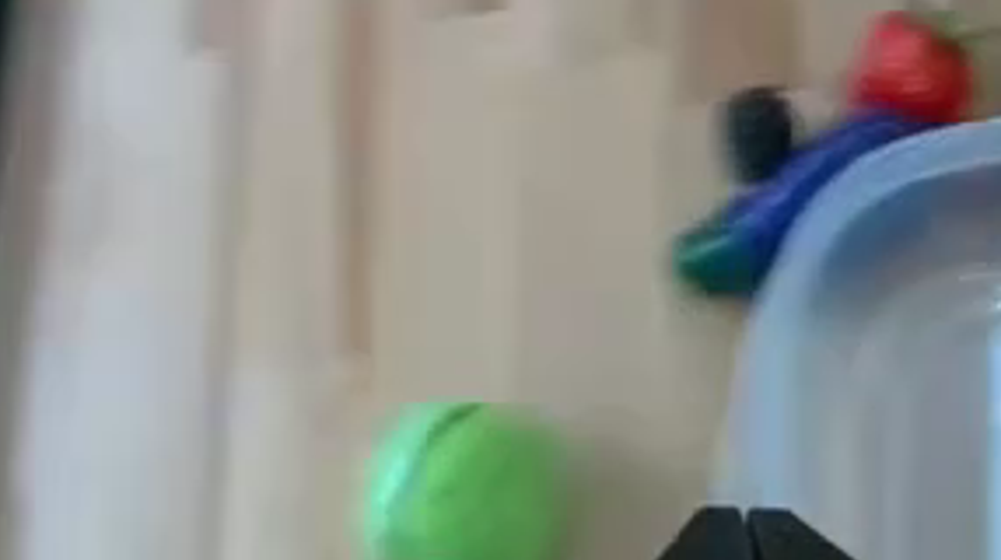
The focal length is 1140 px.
Q1. what is distance of the strawberry at 911,64 to the camera
A: 16 cm
B: 30 cm
A1. B

Q2. What would you say the width of the strawberry at 911,64 is?
A: 3 cm
B: 6 cm
A2. A

